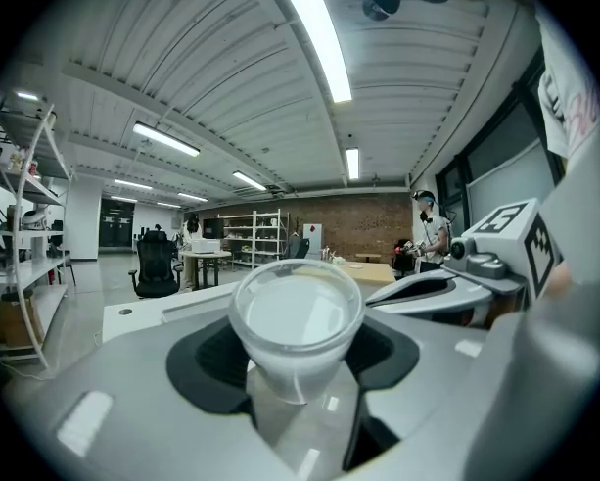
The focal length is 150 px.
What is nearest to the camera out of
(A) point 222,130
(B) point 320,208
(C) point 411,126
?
(C) point 411,126

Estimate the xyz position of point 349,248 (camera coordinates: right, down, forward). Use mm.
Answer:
(1309, 210, 3765)

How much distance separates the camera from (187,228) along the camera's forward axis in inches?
88.98

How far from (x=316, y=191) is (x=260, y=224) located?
1.935 meters

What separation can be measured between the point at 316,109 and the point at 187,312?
7.232ft

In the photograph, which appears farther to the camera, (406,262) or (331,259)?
(406,262)

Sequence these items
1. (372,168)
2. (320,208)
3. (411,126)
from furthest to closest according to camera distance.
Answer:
(320,208)
(372,168)
(411,126)

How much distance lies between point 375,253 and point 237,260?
12.989 feet

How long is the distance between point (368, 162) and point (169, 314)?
3396mm

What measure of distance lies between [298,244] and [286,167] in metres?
1.882

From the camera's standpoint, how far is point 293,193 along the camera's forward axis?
4074 mm

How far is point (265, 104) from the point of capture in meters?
1.358

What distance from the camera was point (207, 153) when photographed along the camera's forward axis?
2333 mm

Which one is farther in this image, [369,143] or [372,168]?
[372,168]

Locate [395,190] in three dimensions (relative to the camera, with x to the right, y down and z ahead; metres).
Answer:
(2.355, -1.212, 3.146)

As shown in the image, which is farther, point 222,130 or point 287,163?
point 287,163

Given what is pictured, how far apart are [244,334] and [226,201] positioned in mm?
5797

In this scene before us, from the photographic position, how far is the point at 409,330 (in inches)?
2.25

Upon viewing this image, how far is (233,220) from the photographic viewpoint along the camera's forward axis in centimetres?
484.6

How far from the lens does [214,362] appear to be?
0.054 metres

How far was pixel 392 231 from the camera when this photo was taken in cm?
338.0

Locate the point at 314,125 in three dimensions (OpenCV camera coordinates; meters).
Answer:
(0.210, -1.608, 1.748)

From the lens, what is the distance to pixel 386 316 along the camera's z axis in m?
0.062
